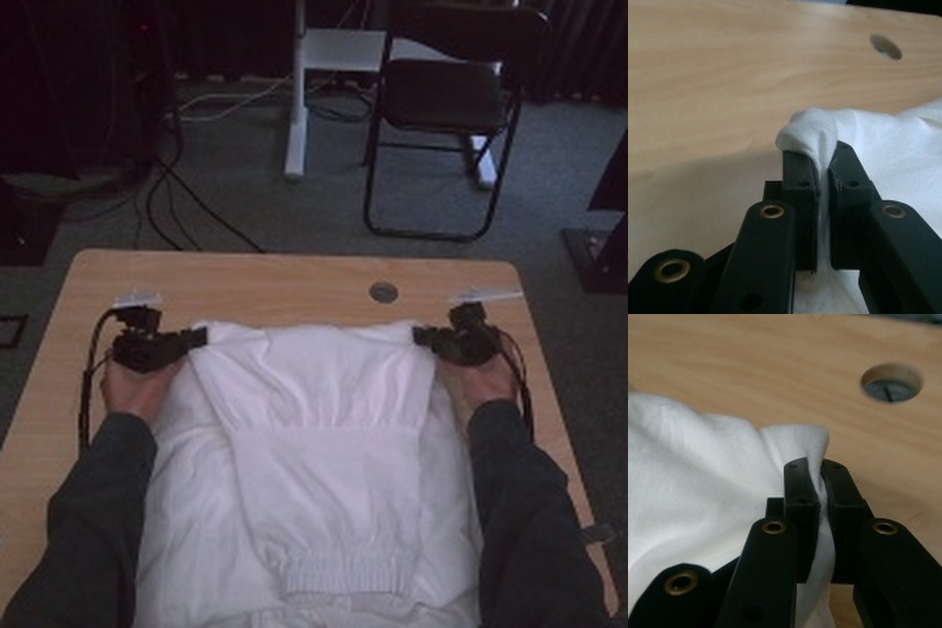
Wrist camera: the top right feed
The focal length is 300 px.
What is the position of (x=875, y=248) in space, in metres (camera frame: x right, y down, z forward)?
(0.020, 0.021, 0.066)

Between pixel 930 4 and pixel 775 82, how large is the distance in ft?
3.935

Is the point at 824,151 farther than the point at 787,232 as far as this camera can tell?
Yes

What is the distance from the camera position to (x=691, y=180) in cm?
17.9

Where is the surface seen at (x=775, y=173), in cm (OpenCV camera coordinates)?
(-0.6, 1.1, 20.4)

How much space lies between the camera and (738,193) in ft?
0.609

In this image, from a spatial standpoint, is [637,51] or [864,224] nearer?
[864,224]

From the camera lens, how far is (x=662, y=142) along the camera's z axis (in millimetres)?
187

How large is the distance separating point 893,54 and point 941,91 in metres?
0.077

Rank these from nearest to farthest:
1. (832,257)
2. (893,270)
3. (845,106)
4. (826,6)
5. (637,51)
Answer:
(893,270) → (832,257) → (637,51) → (845,106) → (826,6)

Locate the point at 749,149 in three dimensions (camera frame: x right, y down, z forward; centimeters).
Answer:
(-2.5, -0.5, 20.8)

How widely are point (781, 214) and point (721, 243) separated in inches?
4.10

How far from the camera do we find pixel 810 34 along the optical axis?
330 millimetres

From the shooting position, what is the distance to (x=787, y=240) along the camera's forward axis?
63 mm

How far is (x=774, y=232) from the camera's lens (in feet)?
0.216

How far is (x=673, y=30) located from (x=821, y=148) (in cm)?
21.0

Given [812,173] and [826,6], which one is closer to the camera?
[812,173]

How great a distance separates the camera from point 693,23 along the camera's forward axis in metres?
0.265

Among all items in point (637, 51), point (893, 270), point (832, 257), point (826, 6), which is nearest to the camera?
point (893, 270)

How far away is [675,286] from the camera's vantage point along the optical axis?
54 millimetres

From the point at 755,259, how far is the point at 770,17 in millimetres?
313

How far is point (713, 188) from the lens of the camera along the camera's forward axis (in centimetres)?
18.2
